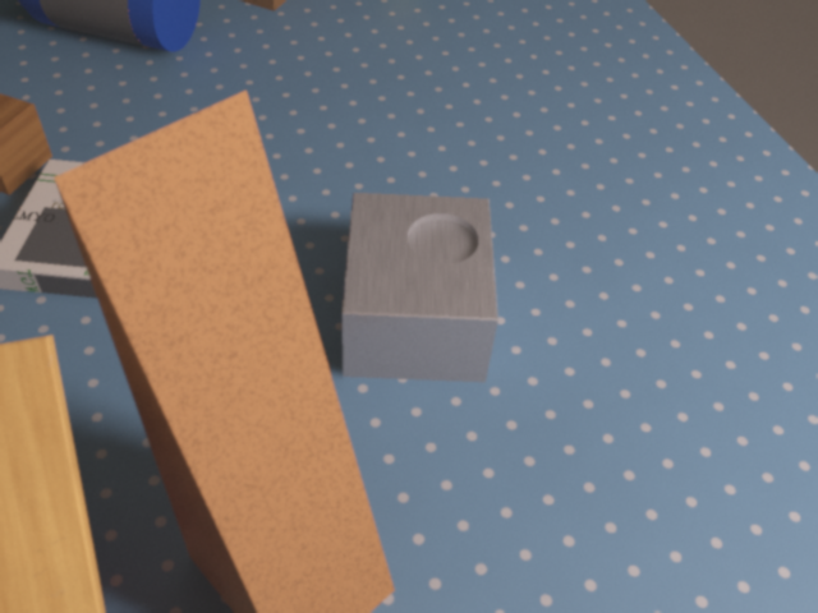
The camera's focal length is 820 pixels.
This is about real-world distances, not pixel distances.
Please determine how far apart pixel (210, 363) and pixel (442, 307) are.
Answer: About 0.13 metres
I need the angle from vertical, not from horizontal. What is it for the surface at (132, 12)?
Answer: About 11 degrees
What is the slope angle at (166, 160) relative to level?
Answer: About 72 degrees
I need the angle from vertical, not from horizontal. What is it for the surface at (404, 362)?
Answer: About 0 degrees
